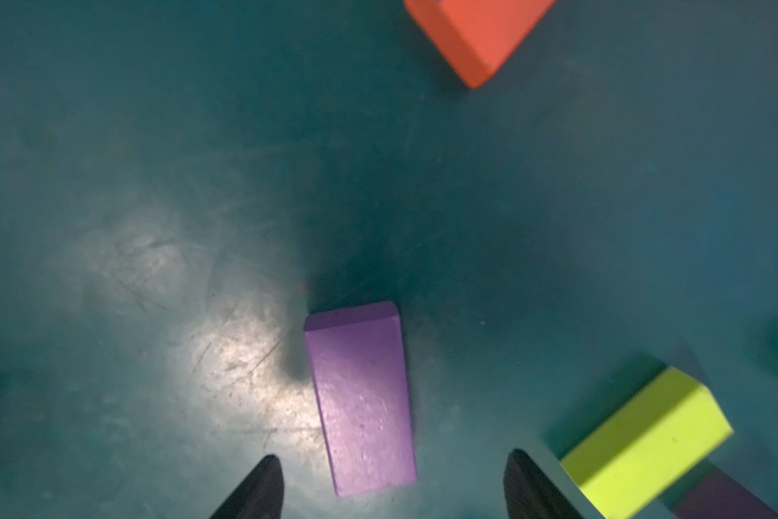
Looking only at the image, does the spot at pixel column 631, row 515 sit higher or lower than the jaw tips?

Lower

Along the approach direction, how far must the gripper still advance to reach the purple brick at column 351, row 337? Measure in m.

Approx. 0.018 m

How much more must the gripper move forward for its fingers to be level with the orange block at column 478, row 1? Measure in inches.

Approx. 1.4 in

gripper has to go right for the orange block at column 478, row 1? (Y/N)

Y

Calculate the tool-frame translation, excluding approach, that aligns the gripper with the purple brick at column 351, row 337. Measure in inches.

0.5 in left / 1.0 in up

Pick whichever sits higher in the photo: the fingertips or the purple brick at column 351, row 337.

The purple brick at column 351, row 337

